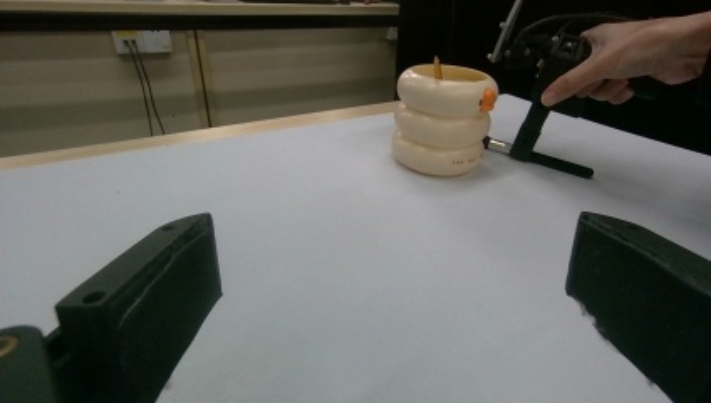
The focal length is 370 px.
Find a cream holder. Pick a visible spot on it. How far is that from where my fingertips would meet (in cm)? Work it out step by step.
Where the fingertips would meet: pixel (387, 226), depth ≈ 11.4 cm
Cream holder: pixel (443, 121), depth ≈ 35.5 cm
Forward = object depth - fingertip depth = 35.5 - 11.4 = 24.1 cm
Right of the fingertips ≈ 7.6 cm
Down from the fingertips ≈ -8.6 cm
Total distance = √(forward² + right² + down²) = √(24.1² + 7.6² + (-8.6)²) = 26.7 cm
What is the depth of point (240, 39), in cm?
146.1
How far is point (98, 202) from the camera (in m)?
0.311
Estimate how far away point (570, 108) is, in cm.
38.8
